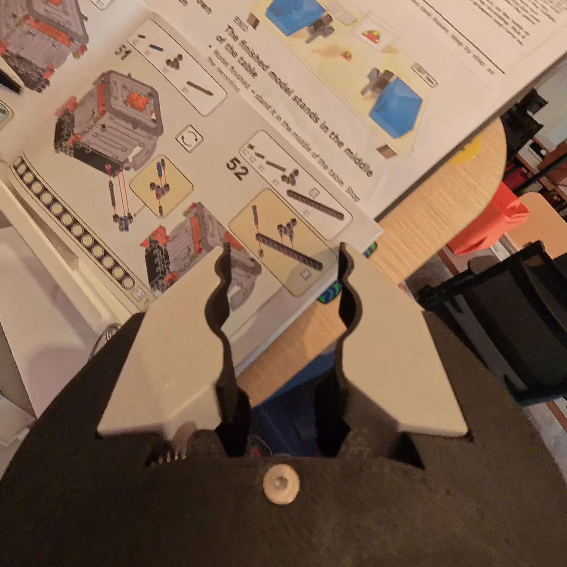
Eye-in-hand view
Q1. How far is the surface at 413,341 from me, looking through this camera? Answer in inches. Round it.
A1. 3 inches

Q2. distance between the surface at 108,120 and the surface at 288,365? Answer in inches. Round it.
A2. 7 inches

Q3. please estimate depth for the surface at 288,365
Answer in inches. Round it.
A3. 6 inches

Q4. Estimate the distance from the camera to the surface at 148,294. Answer in inches. Round it.
A4. 6 inches

Q5. depth of the surface at 5,163
Answer in inches. Round it.
A5. 7 inches

Q6. Is the surface at 217,214 at less than 10 inches from the camera?
A6. yes

Q7. Depth to the surface at 328,366, please. Answer in inches. Round it.
A7. 8 inches

Q8. Let me know the depth of the surface at 108,120. Answer in inches. Round it.
A8. 7 inches

